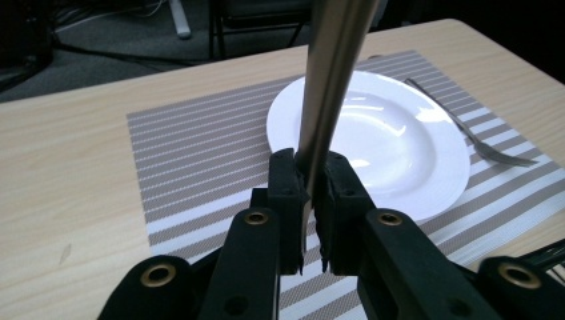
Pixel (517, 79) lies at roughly 45.4 centimetres from the camera.
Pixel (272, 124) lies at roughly 29.9 centimetres from the camera.
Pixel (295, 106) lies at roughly 32.6 centimetres from the camera.
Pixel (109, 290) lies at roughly 22.4 centimetres from the camera.
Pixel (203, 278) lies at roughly 6.8 centimetres from the camera.
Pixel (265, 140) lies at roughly 33.1 centimetres from the camera.
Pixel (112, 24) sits 159.2 centimetres from the camera.
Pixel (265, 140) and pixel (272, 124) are 3.6 centimetres apart.
